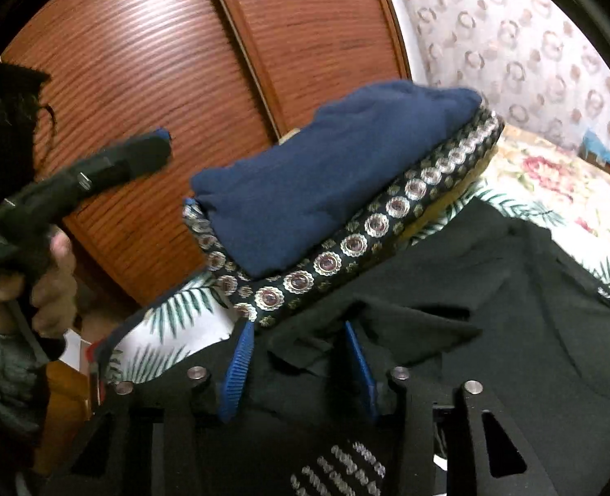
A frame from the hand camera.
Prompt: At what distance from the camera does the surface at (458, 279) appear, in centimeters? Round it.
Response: 15

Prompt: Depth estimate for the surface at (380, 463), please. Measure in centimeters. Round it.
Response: 8

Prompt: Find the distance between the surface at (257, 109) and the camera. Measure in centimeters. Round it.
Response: 66

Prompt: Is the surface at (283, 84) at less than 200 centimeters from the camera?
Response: yep

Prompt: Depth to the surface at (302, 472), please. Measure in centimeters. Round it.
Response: 8

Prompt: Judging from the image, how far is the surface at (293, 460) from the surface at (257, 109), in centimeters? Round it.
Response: 76

